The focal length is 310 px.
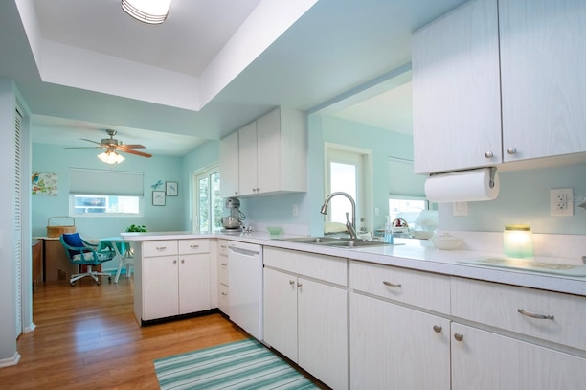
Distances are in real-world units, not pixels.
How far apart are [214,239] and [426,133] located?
2.50 meters

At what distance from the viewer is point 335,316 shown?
1.71 meters

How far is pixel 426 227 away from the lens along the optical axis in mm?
2170

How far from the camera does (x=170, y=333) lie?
9.13 feet

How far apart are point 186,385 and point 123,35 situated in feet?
8.20

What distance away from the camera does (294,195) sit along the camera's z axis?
125 inches

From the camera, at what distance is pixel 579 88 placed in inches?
42.6

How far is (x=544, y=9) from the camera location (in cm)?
116

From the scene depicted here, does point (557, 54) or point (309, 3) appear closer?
point (557, 54)

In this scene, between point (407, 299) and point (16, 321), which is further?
point (16, 321)

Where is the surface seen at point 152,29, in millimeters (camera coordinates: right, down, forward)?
(-1021, -1205, 2277)

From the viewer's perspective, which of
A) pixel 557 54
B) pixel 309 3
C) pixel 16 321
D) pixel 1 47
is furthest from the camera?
pixel 16 321

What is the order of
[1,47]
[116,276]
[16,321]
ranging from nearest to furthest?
[1,47] → [16,321] → [116,276]

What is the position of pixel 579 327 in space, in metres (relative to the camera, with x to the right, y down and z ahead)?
(0.81, 0.37, 0.87)

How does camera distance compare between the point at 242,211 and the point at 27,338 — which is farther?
the point at 242,211

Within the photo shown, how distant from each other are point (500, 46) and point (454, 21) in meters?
0.29

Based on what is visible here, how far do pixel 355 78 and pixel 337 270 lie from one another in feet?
4.71

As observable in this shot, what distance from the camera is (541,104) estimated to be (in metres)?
1.17

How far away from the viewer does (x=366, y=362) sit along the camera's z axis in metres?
1.51

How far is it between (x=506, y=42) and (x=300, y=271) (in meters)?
1.57

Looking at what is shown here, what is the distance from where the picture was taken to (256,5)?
6.66 feet

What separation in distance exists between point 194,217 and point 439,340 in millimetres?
5882

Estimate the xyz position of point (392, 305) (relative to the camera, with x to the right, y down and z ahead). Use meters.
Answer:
(0.45, 0.50, 1.40)
